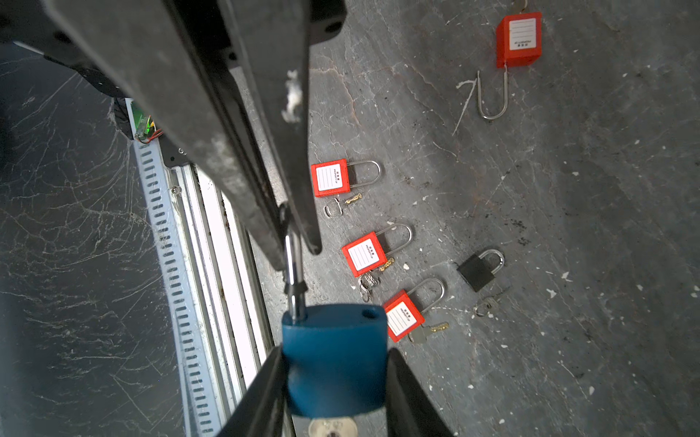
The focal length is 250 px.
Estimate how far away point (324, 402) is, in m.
0.084
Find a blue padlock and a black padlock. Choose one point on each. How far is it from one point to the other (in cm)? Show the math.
Blue padlock: at (335, 359), depth ~ 8.2 cm
Black padlock: at (478, 270), depth ~ 29.1 cm
Difference across the image ~ 16.9 cm
Depth difference = 29.1 - 8.2 = 20.9 cm
Total distance = sqrt(difference across the image**2 + depth difference**2) = sqrt(16.9**2 + 20.9**2) = 26.9 cm
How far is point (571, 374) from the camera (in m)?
0.287
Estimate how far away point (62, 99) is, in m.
0.378
